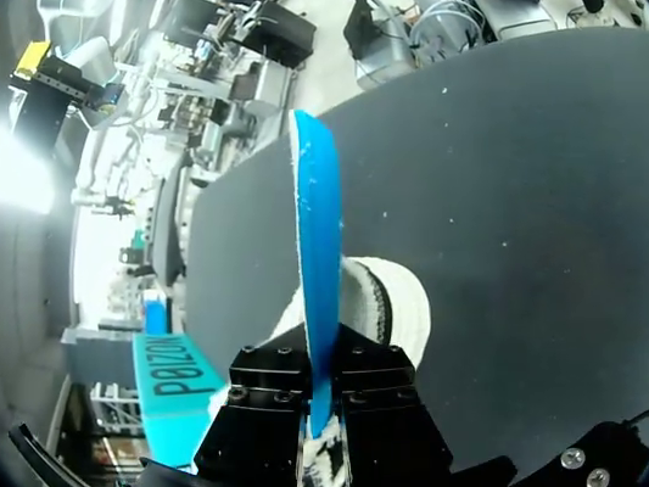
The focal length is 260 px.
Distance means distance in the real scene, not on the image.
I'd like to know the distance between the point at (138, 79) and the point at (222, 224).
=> 1.593 m
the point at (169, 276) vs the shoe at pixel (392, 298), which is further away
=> the point at (169, 276)
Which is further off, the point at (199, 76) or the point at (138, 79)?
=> the point at (199, 76)
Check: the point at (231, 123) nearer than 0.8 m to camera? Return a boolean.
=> false
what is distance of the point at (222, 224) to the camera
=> 0.434 m
